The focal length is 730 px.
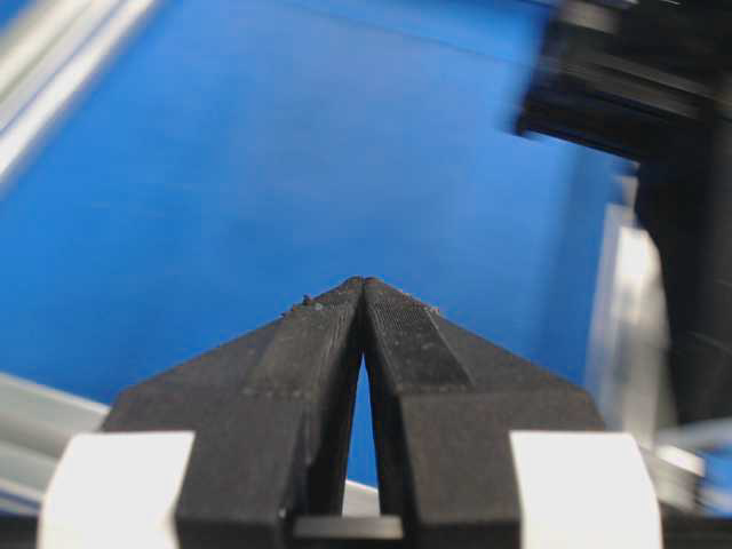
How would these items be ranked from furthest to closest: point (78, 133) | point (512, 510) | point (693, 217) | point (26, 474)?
point (78, 133), point (26, 474), point (693, 217), point (512, 510)

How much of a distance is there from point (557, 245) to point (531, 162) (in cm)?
4.6

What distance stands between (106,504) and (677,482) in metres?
0.178

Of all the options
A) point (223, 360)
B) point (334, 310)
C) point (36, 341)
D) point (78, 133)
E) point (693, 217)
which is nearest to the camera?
point (223, 360)

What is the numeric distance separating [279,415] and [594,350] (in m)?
0.217

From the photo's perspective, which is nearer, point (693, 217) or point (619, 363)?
point (693, 217)

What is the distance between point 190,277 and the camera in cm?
27.3

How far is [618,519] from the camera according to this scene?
6.1 cm

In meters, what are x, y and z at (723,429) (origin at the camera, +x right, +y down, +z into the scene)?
(0.092, 0.040, 0.181)

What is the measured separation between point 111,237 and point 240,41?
0.428 feet

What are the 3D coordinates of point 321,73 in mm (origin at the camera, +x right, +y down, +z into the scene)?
(-15, -94, 348)

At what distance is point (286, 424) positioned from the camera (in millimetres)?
70

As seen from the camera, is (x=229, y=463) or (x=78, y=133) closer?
(x=229, y=463)

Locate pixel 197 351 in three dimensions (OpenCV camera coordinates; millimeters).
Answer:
(-55, 29, 255)

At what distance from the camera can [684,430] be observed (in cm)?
19.3

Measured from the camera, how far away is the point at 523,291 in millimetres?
282

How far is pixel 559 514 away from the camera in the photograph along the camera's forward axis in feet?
0.201

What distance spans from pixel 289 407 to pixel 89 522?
0.021 m

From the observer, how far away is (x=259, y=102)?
0.332 meters

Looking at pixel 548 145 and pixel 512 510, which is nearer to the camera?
pixel 512 510

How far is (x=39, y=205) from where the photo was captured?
287 mm

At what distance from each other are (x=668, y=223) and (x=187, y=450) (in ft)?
0.570

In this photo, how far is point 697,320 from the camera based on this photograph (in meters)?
0.189
